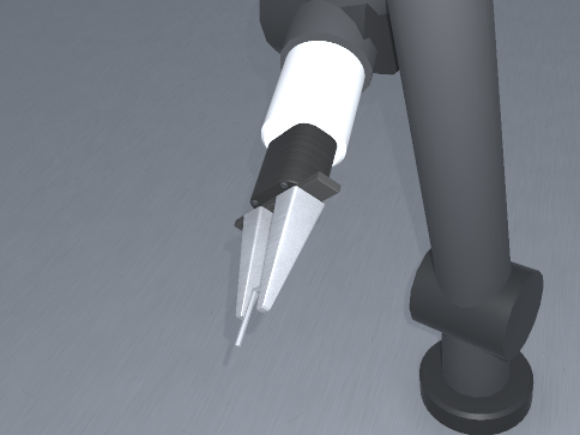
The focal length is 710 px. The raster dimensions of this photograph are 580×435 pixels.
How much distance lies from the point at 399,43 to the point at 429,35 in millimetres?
31

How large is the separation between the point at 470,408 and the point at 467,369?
0.045m

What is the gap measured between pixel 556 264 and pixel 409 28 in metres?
0.587

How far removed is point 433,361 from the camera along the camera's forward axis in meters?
0.820

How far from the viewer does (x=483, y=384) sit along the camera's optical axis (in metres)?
0.760

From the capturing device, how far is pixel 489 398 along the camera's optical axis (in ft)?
2.525

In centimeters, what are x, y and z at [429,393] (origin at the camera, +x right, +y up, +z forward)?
(15.2, -19.2, 78.8)

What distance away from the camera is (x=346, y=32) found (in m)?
0.509

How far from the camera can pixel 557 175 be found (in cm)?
112.1

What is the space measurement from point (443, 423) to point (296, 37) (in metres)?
0.474

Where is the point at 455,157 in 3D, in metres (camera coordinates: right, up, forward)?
(0.128, 0.046, 0.554)

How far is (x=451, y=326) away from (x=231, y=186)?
23.62 inches

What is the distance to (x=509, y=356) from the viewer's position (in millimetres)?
707

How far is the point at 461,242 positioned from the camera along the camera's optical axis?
0.625m

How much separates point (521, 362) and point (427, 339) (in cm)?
12.7

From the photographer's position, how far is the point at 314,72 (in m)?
0.492

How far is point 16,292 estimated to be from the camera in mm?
1079

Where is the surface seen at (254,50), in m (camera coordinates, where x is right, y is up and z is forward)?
(-0.083, 0.392, 1.670)
